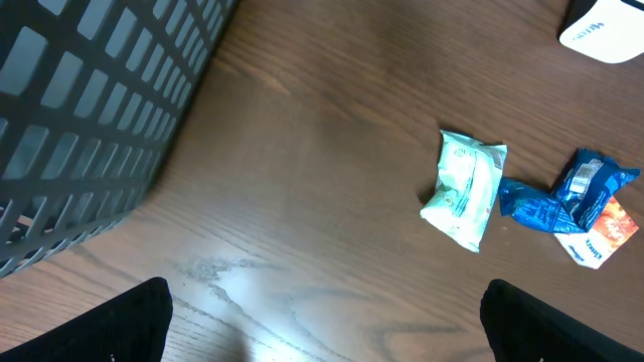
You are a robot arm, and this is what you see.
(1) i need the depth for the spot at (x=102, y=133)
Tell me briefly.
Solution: About 8.1 inches from the camera.
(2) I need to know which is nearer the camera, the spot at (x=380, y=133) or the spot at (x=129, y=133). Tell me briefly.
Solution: The spot at (x=129, y=133), I think.
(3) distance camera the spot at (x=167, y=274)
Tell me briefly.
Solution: Around 13.8 inches.
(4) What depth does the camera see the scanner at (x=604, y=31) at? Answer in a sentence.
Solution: The depth is 14.0 inches.
